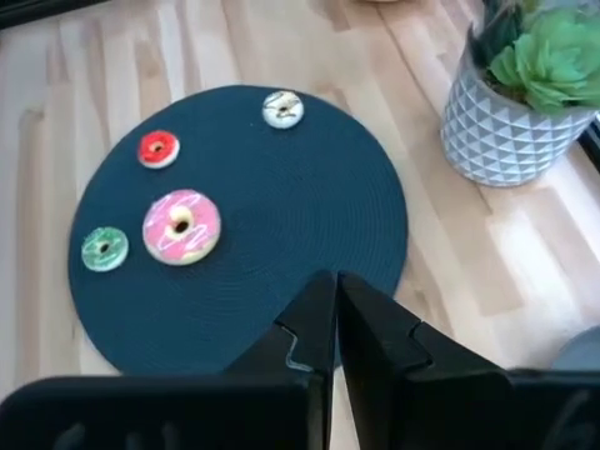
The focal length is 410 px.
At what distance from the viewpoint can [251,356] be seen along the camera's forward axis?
63mm

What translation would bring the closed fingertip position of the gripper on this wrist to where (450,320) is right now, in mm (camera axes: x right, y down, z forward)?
(134, 74, 282)

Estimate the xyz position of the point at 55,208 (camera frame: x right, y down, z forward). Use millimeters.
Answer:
(-295, -20, 490)

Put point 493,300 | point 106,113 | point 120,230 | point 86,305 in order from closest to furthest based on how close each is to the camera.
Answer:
point 493,300
point 86,305
point 120,230
point 106,113

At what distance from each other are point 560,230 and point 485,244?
3.10 inches

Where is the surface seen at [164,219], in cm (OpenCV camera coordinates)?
(-14.5, -0.6, 43.4)

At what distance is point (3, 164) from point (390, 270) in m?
0.507

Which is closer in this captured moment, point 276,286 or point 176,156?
point 276,286

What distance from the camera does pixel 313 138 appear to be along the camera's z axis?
1.593 ft

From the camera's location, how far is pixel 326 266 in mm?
422

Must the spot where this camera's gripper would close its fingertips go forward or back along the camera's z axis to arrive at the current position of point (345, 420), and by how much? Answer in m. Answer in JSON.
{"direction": "forward", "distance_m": 0.256}

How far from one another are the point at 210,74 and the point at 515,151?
0.392 m

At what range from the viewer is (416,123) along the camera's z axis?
485mm

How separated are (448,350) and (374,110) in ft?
1.539

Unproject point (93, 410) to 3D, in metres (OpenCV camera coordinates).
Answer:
(-0.017, 0.015, 0.033)

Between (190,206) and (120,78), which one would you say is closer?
(190,206)

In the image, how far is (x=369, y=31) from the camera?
1.818 ft

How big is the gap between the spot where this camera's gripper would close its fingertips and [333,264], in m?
0.315

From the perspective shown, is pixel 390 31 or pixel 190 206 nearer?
pixel 190 206

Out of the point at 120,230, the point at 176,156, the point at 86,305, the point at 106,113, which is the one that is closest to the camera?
the point at 86,305

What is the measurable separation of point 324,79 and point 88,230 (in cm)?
34.3

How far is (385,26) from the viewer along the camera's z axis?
21.86 inches

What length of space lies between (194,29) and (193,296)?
0.401 meters

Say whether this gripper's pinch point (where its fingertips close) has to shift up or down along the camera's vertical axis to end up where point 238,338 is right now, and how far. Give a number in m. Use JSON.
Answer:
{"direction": "down", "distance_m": 0.094}

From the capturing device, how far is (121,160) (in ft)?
1.644

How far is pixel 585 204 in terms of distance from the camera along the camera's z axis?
42.3 centimetres

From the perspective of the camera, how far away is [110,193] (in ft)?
1.586
